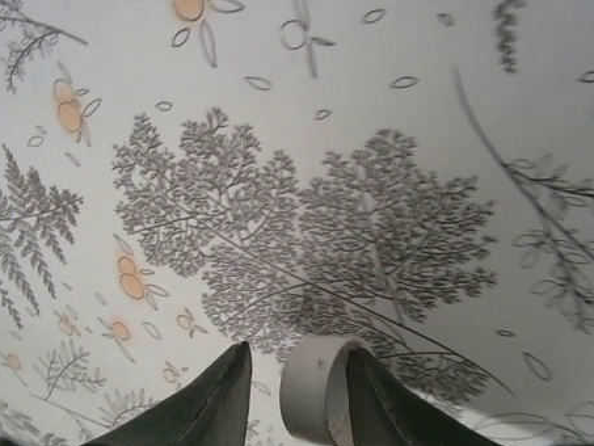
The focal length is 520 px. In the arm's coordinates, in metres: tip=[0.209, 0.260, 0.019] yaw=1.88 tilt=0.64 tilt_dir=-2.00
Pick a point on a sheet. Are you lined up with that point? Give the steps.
Sheet: at (302, 175)
Where the gripper would land, going straight down: (298, 358)
Error right in the picture ≈ -0.004 m
Error up in the picture ≈ 0.051 m
Picture right, in the arm's axes = (cos(yaw), sin(yaw)) = (cos(1.88), sin(1.88)) = (-0.304, 0.953)
Picture up, in the arm's axes = (-sin(yaw), cos(yaw)) = (-0.953, -0.304)
Move = error right * picture right + error up * picture up = -0.004 * (-0.304, 0.953) + 0.051 * (-0.953, -0.304) = (-0.047, -0.019) m
New position = tip + move = (0.209, 0.260) + (-0.047, -0.019) = (0.162, 0.241) m
Distance to move = sqrt((-0.047)^2 + (-0.019)^2) = 0.051 m
Lined up (within 0.02 m)? 0.051 >= 0.02, so no
